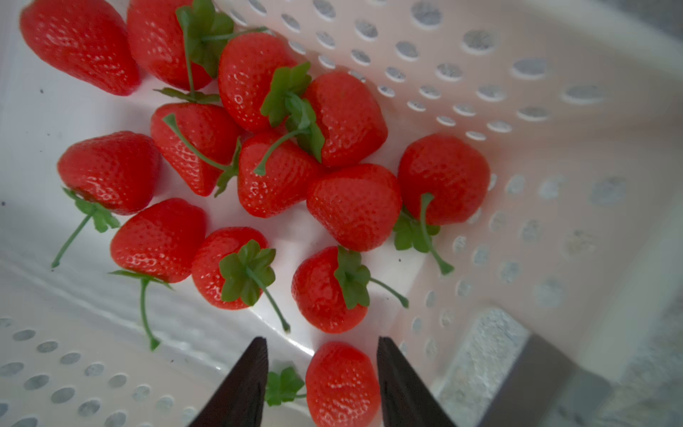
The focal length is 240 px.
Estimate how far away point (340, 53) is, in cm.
10.2
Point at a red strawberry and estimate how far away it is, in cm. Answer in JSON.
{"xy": [207, 126], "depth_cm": 10.9}
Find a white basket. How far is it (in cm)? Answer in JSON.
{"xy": [551, 82], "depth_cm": 7.2}
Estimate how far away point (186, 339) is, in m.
0.16
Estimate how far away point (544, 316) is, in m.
0.07
